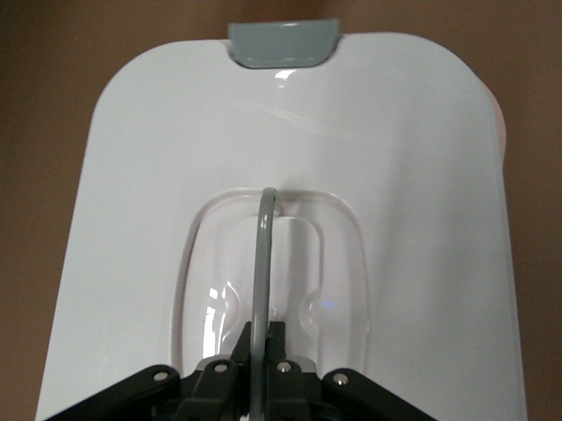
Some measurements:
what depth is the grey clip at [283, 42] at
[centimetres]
It's 22.9 cm away.
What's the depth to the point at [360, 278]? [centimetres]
Somewhere near 19.9 cm.
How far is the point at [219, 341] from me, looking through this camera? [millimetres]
Maybe 200 mm.
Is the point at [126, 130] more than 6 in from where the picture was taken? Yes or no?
yes
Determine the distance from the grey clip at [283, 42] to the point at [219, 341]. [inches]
I get 7.8 in.
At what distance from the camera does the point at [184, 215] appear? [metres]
The depth is 0.219 m.
